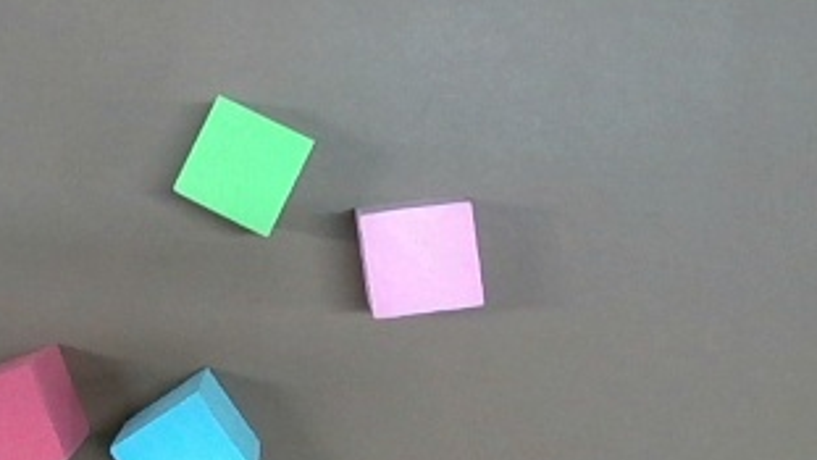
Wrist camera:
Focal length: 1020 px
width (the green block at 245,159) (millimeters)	60
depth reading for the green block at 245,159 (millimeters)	564
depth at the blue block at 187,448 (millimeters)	565
